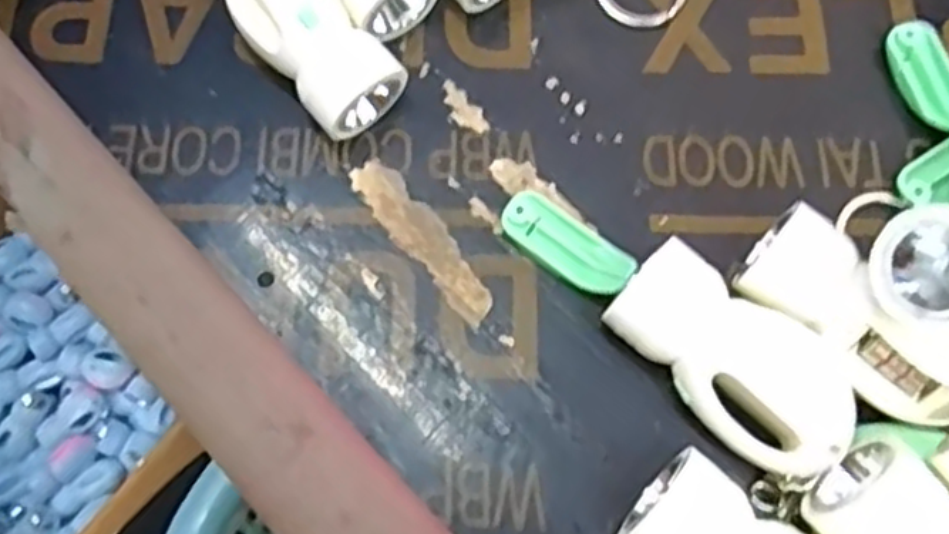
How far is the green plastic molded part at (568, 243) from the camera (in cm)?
27.1
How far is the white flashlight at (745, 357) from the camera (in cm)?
24.6
